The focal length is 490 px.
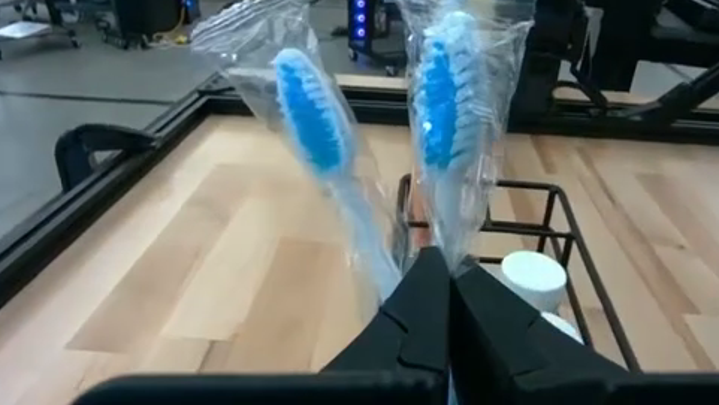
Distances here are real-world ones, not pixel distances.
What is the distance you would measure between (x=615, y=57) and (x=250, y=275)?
2.559 feet

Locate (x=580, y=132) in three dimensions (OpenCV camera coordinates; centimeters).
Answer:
(24.1, -7.6, 50.6)

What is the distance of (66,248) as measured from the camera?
32.8 centimetres

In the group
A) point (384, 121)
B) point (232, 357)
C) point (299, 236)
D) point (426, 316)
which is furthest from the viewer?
point (384, 121)

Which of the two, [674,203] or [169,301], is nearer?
[169,301]

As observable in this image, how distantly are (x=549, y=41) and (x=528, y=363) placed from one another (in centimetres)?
47.8

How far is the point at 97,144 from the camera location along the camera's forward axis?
41.3 centimetres

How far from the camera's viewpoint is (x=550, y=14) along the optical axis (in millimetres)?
450

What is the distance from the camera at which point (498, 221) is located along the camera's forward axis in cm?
35.2

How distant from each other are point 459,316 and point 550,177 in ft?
1.213

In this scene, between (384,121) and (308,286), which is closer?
(308,286)

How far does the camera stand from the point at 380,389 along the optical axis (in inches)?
1.40

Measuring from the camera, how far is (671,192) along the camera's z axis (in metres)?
0.395

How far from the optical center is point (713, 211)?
1.217 ft

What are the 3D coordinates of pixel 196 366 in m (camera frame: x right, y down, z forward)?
(-0.082, 0.084, 0.256)

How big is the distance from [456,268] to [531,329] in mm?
28

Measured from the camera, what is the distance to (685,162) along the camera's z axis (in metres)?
0.446

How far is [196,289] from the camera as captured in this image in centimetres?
30.1

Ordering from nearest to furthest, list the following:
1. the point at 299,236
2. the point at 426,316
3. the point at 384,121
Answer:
the point at 426,316 → the point at 299,236 → the point at 384,121

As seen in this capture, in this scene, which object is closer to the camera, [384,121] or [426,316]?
[426,316]

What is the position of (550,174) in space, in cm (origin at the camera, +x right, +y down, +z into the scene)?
(17.3, -2.6, 42.3)

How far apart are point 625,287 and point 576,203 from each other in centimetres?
9.7
